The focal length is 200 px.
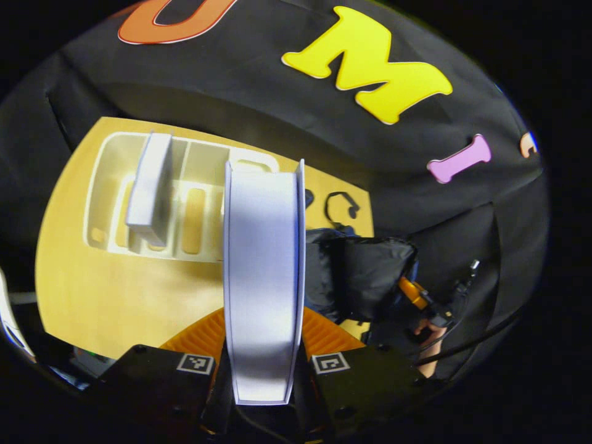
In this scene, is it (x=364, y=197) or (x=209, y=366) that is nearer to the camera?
(x=209, y=366)

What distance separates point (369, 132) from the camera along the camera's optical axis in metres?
0.44

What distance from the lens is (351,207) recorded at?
26.52 inches

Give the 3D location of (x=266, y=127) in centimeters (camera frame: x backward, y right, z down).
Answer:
(-45.2, -6.9, -28.2)

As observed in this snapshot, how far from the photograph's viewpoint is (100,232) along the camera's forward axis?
0.24 meters

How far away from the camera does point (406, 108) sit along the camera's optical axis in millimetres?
330

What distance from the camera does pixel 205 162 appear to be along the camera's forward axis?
331 mm

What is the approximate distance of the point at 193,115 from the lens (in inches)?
15.32

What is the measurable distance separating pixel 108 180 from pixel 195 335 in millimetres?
401

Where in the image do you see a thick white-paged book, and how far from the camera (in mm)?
[263, 277], 91 mm

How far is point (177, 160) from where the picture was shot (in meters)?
0.30

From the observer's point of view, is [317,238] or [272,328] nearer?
[272,328]

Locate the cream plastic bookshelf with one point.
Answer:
(118, 179)

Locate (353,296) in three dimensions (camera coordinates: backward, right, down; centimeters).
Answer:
(-48.9, 16.4, 22.9)

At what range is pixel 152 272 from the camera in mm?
318

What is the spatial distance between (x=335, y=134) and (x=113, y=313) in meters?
0.74

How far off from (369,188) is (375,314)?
0.50 metres

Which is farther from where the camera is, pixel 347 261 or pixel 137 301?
pixel 347 261

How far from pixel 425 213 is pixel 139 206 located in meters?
0.82
